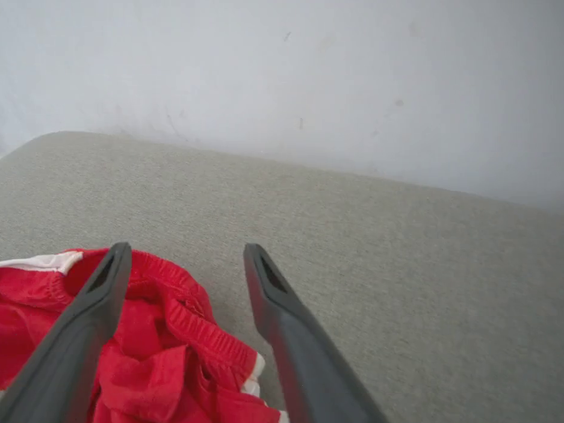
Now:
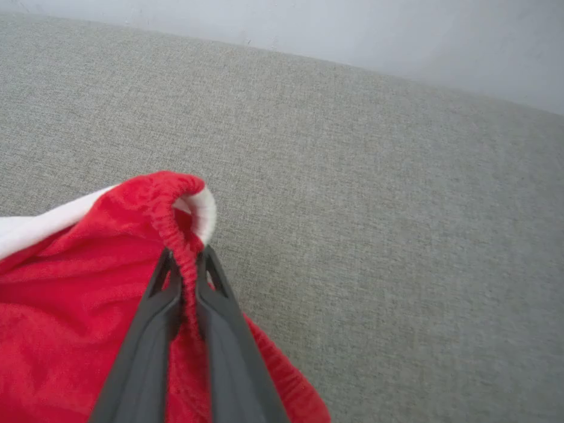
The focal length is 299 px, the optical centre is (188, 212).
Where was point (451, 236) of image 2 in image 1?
out of view
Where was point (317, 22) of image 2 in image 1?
[442, 157]
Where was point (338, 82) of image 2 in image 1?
[478, 215]
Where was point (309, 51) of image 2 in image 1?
[434, 178]
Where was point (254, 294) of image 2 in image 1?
[434, 401]
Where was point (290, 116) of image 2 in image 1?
[439, 245]
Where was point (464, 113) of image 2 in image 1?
out of view
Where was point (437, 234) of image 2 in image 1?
out of view
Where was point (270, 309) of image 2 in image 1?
[451, 417]
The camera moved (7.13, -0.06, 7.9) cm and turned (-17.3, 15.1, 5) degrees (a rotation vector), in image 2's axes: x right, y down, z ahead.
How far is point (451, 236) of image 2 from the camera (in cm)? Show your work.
In image 1: out of view, so can't triangulate
Depth ≈ 18.2 cm
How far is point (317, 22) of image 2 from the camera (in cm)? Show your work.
In image 1: (442, 157)
Lens distortion: too large to triangulate
Depth ≈ 35.2 cm
